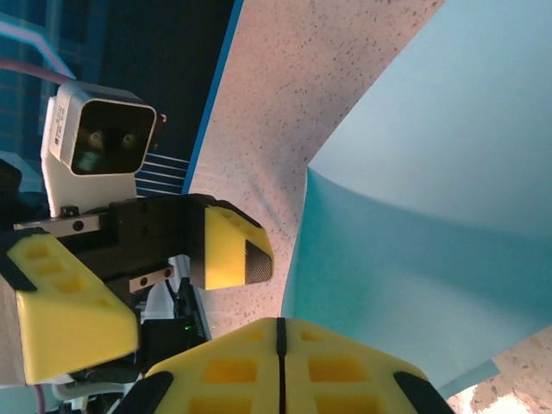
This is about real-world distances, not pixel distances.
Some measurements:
Question: How far is point (159, 15) located from point (74, 285)?
Answer: About 53.9 cm.

Question: From the camera's point of view, is point (421, 59) or point (442, 271) farther away?
Answer: Point (421, 59).

Question: What's the distance between point (316, 349) and point (69, 349)?
Answer: About 9.5 cm.

Question: Point (291, 371) and point (442, 271): distance?
Answer: About 12.9 cm.

